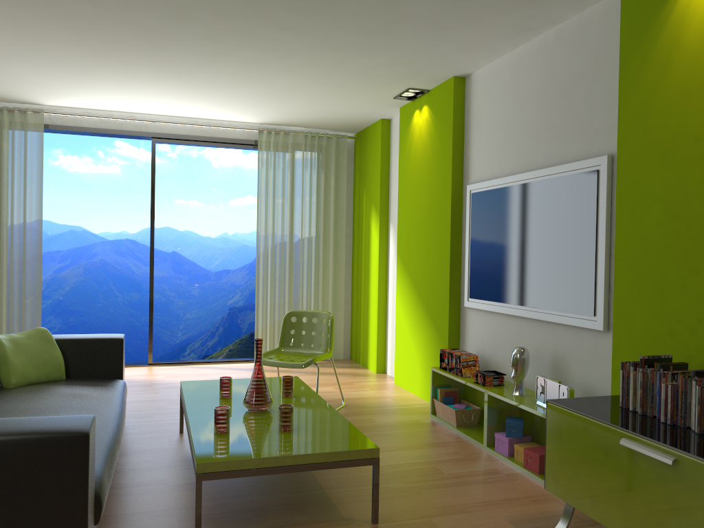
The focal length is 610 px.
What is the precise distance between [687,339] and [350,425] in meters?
1.61

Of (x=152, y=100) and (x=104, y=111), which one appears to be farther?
(x=104, y=111)

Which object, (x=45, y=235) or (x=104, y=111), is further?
(x=45, y=235)

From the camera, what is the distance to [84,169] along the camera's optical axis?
38.8ft

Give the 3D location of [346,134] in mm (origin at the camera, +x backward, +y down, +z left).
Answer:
(-7107, -1511, 60)

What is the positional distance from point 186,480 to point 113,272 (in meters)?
9.68

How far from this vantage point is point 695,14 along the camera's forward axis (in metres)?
2.63

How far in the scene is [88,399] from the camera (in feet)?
11.4

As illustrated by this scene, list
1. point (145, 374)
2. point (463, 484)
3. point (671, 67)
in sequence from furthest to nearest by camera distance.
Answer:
1. point (145, 374)
2. point (463, 484)
3. point (671, 67)

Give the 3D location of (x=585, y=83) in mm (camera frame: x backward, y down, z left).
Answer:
(-3449, -1021, -1321)

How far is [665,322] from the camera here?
276cm

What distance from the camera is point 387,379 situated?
6011 mm

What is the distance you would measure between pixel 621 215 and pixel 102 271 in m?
10.9

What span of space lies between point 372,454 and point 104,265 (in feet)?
34.6

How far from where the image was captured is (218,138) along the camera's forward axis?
6.65 meters

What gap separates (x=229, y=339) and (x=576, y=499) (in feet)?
35.6

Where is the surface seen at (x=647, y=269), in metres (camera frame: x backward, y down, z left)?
(-2.86, 0.03, -1.39)

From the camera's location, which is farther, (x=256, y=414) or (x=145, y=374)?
(x=145, y=374)

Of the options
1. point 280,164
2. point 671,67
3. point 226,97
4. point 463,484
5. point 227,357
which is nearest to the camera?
point 671,67

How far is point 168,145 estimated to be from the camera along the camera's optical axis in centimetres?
1242

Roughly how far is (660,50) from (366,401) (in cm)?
339

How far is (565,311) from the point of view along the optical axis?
3539 mm

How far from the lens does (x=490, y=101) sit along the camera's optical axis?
443 cm
